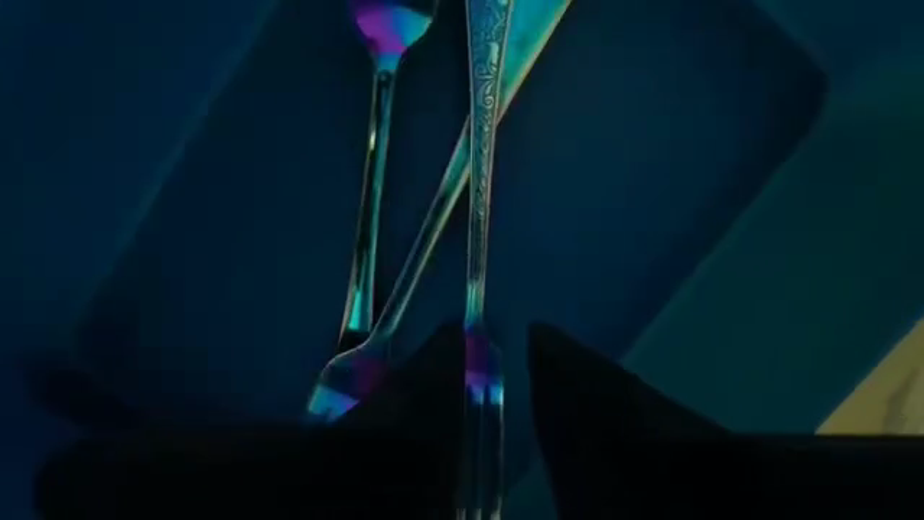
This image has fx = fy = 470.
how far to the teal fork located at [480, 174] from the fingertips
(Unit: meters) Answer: 0.063
